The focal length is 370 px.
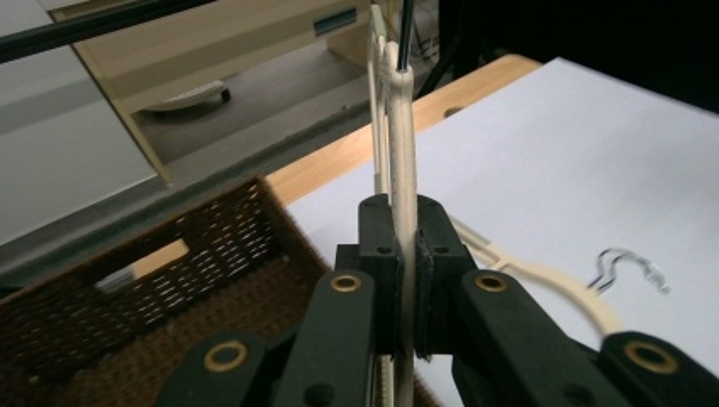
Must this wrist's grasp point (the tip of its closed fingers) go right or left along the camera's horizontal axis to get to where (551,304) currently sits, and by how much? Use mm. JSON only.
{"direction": "right", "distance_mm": 185}

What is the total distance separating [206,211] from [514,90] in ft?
1.793

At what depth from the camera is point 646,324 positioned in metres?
0.346

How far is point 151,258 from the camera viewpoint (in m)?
0.451

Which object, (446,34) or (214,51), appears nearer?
(214,51)

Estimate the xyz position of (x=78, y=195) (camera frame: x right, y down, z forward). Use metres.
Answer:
(-0.985, -0.023, 1.282)

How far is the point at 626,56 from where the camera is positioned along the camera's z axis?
3.352ft

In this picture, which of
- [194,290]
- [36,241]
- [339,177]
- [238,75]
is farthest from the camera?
[238,75]

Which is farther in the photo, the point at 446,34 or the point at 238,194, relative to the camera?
the point at 446,34

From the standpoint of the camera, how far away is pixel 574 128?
554 millimetres

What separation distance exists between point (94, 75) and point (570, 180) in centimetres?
134.9

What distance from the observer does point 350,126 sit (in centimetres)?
164.4

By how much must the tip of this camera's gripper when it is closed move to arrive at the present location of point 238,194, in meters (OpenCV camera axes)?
(-0.127, -0.015, 0.245)

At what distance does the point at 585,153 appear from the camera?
0.515 metres

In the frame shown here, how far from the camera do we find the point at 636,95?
23.49 inches

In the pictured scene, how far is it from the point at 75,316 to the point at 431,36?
2078 millimetres

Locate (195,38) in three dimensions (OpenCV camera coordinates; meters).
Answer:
(-0.565, -0.572, 1.269)

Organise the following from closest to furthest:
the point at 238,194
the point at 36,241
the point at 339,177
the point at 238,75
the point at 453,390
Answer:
the point at 453,390 < the point at 238,194 < the point at 339,177 < the point at 36,241 < the point at 238,75

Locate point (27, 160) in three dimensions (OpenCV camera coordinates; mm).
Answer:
(-1030, -132, 1135)

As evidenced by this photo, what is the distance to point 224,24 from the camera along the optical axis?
51.06 inches

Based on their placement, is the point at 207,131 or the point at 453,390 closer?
the point at 453,390

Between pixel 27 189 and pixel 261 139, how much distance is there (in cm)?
82.0

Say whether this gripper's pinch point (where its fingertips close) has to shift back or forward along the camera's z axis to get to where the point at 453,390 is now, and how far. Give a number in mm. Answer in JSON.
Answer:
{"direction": "forward", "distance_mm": 206}

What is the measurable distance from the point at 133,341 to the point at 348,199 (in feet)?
0.947

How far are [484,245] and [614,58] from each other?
38.70 inches

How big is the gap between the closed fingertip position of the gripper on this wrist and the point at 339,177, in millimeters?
414

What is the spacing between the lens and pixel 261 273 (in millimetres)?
417
